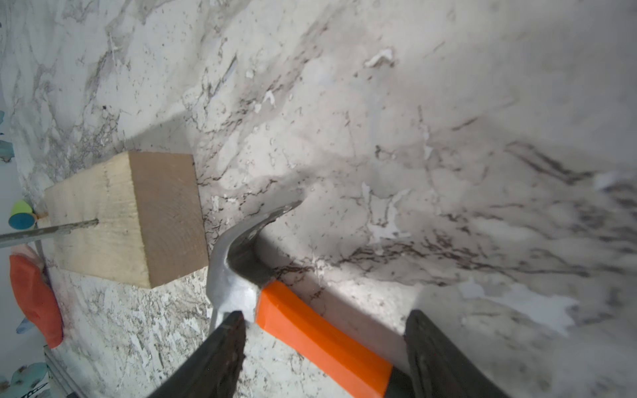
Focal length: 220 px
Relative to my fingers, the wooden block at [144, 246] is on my left.
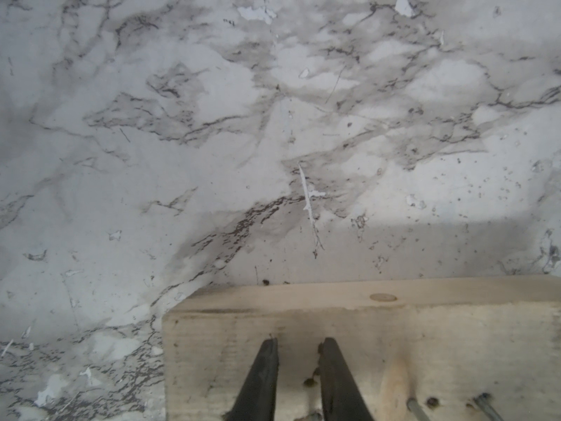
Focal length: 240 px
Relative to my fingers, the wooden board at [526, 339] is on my right.
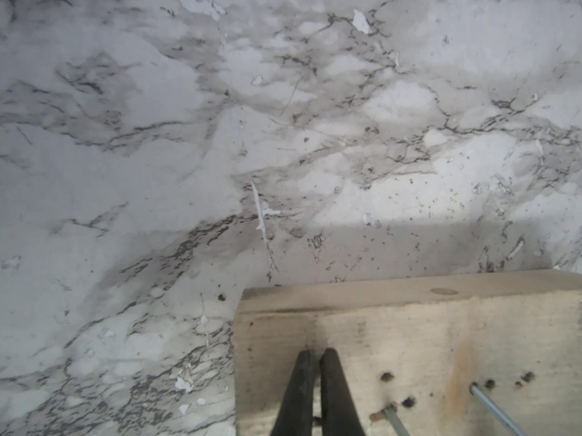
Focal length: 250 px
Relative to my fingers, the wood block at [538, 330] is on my right.
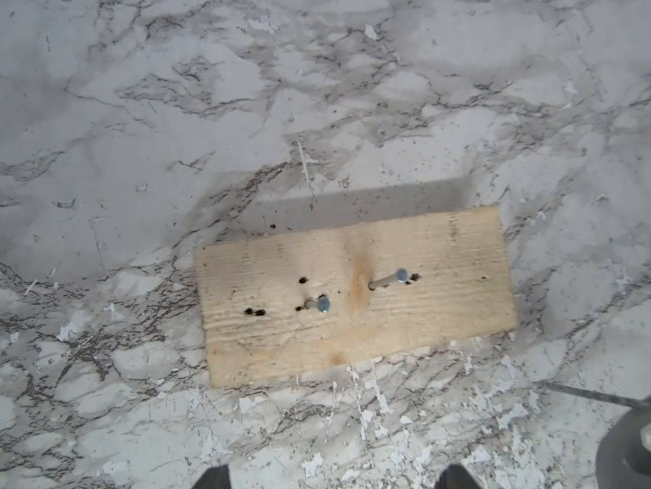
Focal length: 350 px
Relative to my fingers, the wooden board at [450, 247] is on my right.
